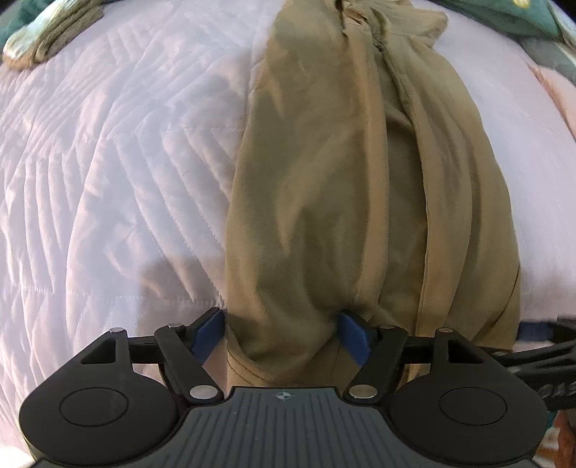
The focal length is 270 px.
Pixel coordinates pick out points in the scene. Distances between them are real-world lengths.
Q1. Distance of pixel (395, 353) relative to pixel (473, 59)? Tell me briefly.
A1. About 558 millimetres.

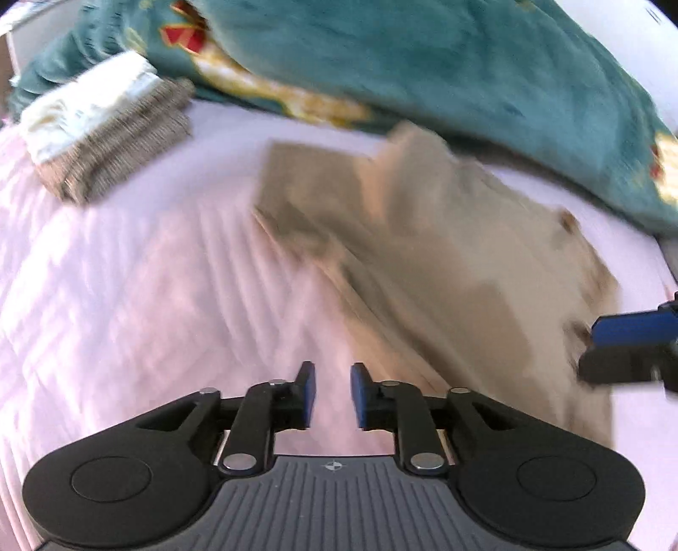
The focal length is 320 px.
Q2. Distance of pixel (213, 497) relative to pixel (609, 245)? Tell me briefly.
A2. About 694 millimetres.

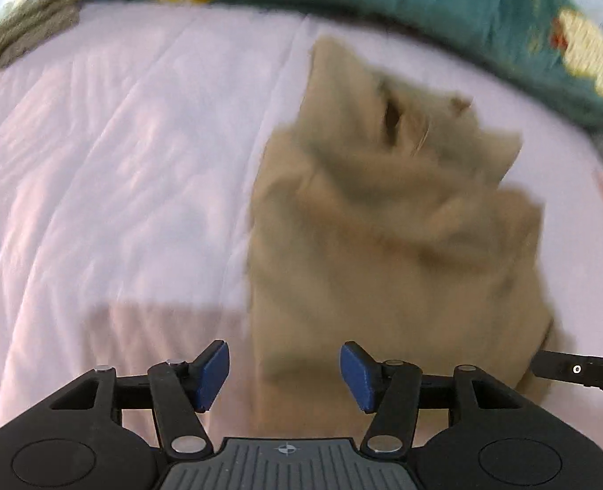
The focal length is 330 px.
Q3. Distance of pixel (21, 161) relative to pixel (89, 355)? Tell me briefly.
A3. About 179 millimetres.

